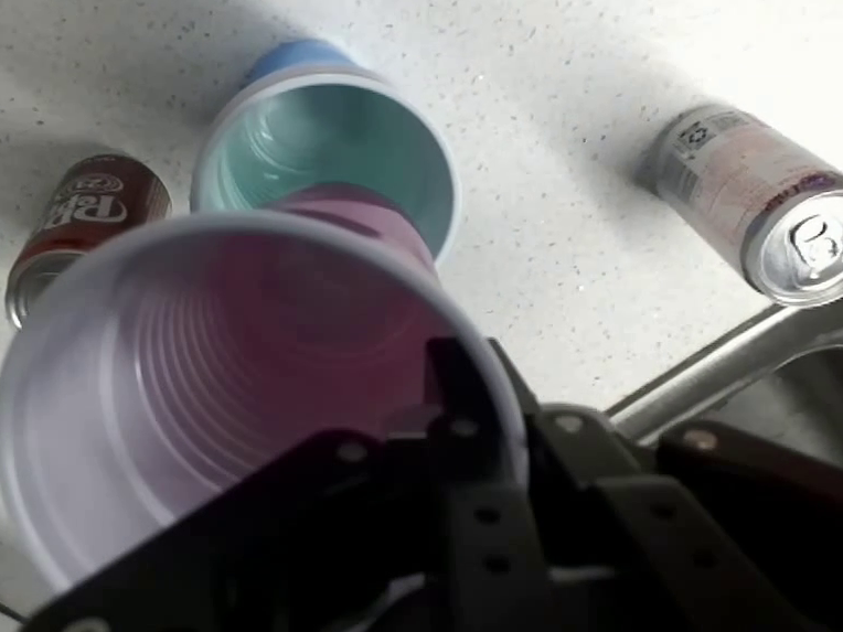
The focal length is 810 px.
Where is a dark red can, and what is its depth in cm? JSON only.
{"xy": [110, 197], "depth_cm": 35.5}
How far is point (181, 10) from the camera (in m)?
0.370
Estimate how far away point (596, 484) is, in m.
0.105
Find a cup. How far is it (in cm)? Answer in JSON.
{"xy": [317, 126], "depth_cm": 37.7}
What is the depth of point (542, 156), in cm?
41.3
